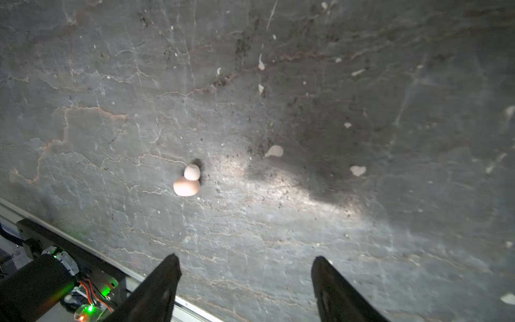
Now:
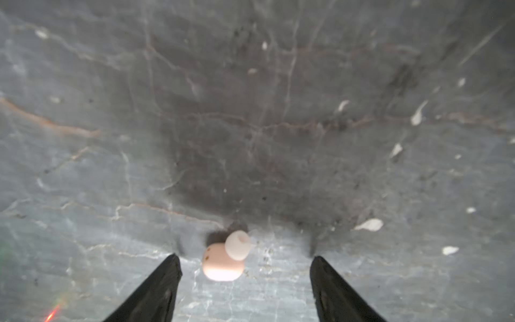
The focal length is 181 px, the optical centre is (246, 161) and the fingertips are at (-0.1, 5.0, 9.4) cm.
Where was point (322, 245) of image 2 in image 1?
[249, 174]
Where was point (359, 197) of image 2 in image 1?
[255, 128]
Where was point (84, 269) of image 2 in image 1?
[130, 205]
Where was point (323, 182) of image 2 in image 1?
[229, 121]
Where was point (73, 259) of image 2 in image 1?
[125, 197]
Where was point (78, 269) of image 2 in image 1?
[127, 206]
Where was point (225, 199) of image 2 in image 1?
[183, 143]
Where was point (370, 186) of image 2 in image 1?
[258, 119]
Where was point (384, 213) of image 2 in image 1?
[279, 139]
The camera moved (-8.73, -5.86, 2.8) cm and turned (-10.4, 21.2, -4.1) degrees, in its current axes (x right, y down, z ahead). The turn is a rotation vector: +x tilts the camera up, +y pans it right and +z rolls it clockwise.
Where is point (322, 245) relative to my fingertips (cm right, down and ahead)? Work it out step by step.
Same point in image 1: (249, 174)
Lens distortion: small
Corrected for the turn = (249, 174) rotated by (10.4, -21.2, 4.1) degrees = (179, 138)
Disparity in x = 179 − 322 = -143 px
Pixels from centre = 179 − 246 = -67 px
Depth = (focal length × move right − pixels from centre × move ahead) ÷ disparity = (181 × (-8.73) − (-67) × 2.8) ÷ (-143) = (-1580.13 − (-187.6)) ÷ (-143) = -1392.53 ÷ (-143) = 9.7 cm
Right of the camera ≈ 4.1 cm
Down from the camera ≈ 4.2 cm
From the fingertips = (right, down, depth) − fingertips = (4.1, 4.2, 9.7) − (-0.1, 5.0, 9.4) = (4.2, -0.8, 0.3) cm
Between the fingers? maybe
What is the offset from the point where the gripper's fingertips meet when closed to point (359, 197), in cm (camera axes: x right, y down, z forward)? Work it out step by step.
Same point in image 1: (255, 128)
Lens distortion: small
Corrected for the turn = (255, 128) rotated by (10.4, -21.2, 4.1) degrees = (188, 88)
Disparity in x = 188 − 359 = -171 px
Pixels from centre = 188 − 246 = -58 px
Depth = (focal length × move right − pixels from centre × move ahead) ÷ disparity = (181 × (-8.73) − (-58) × 2.8) ÷ (-171) = (-1580.13 − (-162.4)) ÷ (-171) = -1417.73 ÷ (-171) = 8.3 cm
Right of the camera ≈ 5.2 cm
Down from the camera ≈ 1.5 cm
From the fingertips = (right, down, depth) − fingertips = (5.2, 1.5, 8.3) − (-0.1, 5.0, 9.4) = (5.3, -3.5, -1.1) cm
Between the fingers? no
